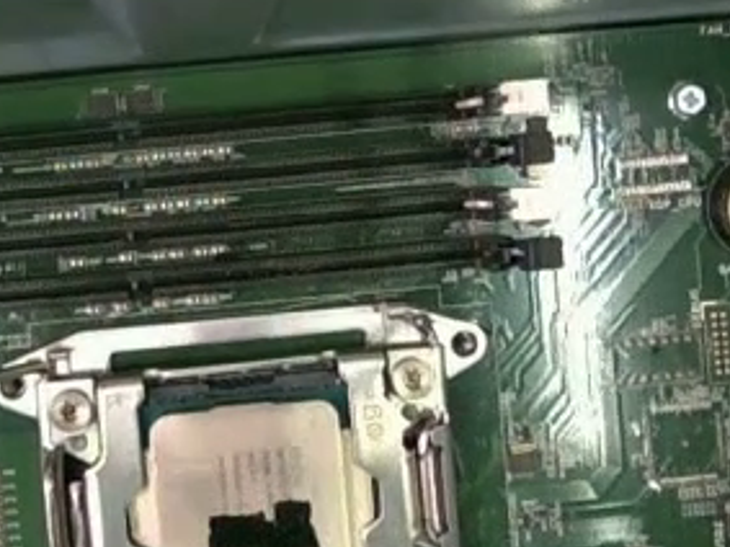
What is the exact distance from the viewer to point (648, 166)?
22.7cm

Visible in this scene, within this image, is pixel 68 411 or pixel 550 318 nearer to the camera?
pixel 68 411

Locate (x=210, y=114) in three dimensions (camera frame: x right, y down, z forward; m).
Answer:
(-0.032, -0.033, 0.208)

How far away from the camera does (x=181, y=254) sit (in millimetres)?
210

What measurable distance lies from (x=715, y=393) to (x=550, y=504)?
4.2 cm

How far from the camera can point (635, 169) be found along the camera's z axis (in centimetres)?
22.7

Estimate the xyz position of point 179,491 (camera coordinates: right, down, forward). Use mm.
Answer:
(-37, 43, 208)

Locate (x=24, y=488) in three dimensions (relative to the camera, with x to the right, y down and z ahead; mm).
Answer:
(-71, 45, 211)

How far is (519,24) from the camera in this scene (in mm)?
209

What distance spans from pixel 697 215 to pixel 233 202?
0.324 feet

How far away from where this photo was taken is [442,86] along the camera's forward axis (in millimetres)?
215

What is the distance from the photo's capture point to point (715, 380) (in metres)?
0.23

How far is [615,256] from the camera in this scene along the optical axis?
228 millimetres

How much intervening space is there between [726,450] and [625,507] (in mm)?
25

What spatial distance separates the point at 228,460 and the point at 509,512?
0.203ft

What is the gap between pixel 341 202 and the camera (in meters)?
0.21

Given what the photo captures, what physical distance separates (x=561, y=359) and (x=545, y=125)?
5.2 centimetres

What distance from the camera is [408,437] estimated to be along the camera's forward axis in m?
0.22

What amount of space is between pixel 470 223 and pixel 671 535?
0.08 m
